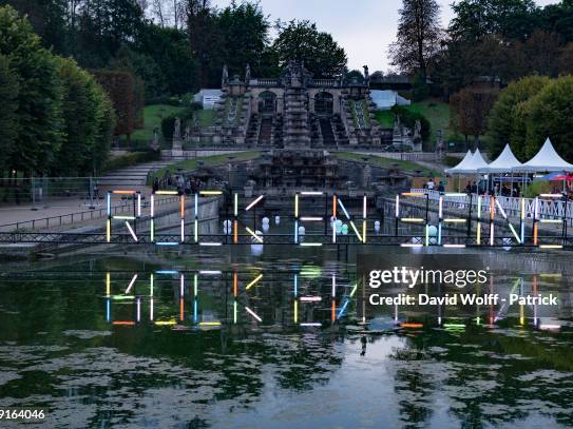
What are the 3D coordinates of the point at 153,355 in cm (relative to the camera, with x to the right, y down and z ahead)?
(-263, 280, 1924)

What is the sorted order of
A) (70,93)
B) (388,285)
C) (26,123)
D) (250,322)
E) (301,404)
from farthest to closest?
(70,93) > (26,123) > (388,285) > (250,322) > (301,404)

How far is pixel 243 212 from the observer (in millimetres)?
77862

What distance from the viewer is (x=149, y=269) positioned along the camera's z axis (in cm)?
3453

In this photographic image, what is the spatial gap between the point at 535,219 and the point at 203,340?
17042mm

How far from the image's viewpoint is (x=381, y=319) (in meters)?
23.6

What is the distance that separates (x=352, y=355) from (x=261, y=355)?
1.84 metres

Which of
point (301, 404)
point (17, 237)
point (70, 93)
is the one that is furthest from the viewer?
point (70, 93)

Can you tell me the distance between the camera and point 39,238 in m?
38.3

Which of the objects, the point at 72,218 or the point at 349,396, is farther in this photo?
the point at 72,218

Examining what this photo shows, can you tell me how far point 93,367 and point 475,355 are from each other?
749 centimetres

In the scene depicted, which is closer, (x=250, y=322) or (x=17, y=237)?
(x=250, y=322)

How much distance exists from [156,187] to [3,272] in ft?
135

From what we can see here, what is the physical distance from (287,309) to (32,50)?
150ft

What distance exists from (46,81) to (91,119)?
13314mm

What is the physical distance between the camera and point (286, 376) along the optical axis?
17.6m

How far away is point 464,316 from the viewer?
2402cm

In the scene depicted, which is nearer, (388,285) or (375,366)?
(375,366)

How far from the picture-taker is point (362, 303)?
86.5 ft

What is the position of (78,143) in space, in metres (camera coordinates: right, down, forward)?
(-16.24, -5.52, 75.96)

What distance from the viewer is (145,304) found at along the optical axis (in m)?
25.8

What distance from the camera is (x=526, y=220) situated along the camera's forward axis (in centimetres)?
4891

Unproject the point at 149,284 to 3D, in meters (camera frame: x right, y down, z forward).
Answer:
(-4.26, 2.16, 30.15)
